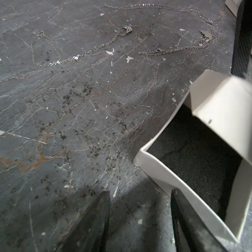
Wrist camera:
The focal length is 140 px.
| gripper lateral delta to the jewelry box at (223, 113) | Right: 0.04 m |
